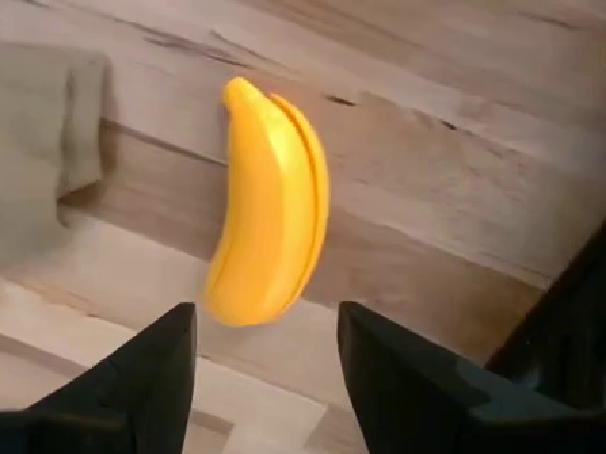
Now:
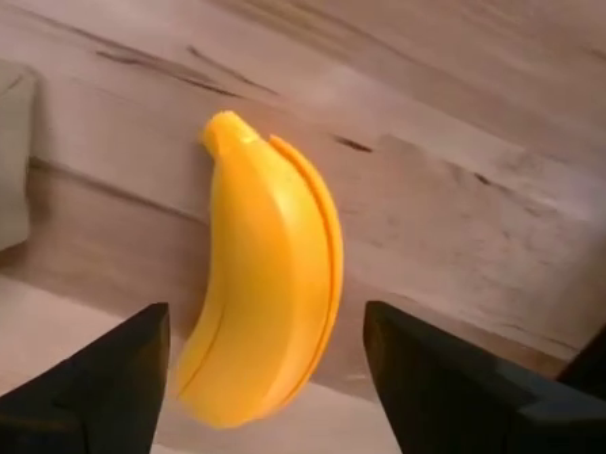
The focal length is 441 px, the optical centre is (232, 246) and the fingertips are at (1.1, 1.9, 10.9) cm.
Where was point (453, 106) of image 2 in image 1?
[418, 66]
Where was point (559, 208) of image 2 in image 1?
[518, 148]
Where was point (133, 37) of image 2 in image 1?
[173, 27]
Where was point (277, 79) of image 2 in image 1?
[279, 52]
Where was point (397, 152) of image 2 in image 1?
[374, 105]
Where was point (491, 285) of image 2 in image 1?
[466, 218]
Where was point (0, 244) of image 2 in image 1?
[80, 182]
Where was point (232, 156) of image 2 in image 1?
[241, 109]
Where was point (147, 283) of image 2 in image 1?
[184, 216]
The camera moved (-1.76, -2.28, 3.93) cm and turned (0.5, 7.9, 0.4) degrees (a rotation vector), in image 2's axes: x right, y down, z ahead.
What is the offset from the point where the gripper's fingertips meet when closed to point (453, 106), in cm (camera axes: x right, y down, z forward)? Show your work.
Same point in image 1: (418, 66)
Lens distortion: small
Without the rotation = (418, 66) rotated by (-0.5, -7.9, -0.4) degrees = (348, 78)
Shift in x = 348 - 453 = -105 px
Pixels from centre = 348 - 232 = 116 px
Depth = (focal length × move right - pixels from centre × move ahead) / shift = (441 × (-1.76) - 116 × 3.93) / (-105) = (-776.16 - 455.88) / (-105) = -1232.04 / (-105) = 11.7 cm
Right of the camera = (x - centre x) × depth / focal length = (453 - 232) × 11.7 / 441 = 5.9 cm
Down from the camera = (y - centre y) × depth / focal length = (106 - 246) × 11.7 / 441 = -3.7 cm
Offset = (right, down, depth) - fingertips = (5.9, -3.7, 11.7) - (1.1, 1.9, 10.9) = (4.8, -5.6, 0.8) cm
Between the fingers? no
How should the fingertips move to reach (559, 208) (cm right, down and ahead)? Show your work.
Same point in image 1: (518, 148)
Lens distortion: small
Without the rotation = (518, 148) rotated by (-0.5, -7.9, -0.4) degrees = (437, 157)
Shift in x = 437 - 559 = -122 px
Pixels from centre = 437 - 232 = 205 px
Depth = (focal length × move right - pixels from centre × move ahead) / shift = (441 × (-1.76) - 205 × 3.93) / (-122) = (-776.16 - 805.65) / (-122) = -1581.81 / (-122) = 13.0 cm
Right of the camera ≈ 9.8 cm
Down from the camera ≈ -1.2 cm
Offset = (right, down, depth) - fingertips = (9.8, -1.2, 13.0) - (1.1, 1.9, 10.9) = (8.7, -3.1, 2.1) cm
Between the fingers? no
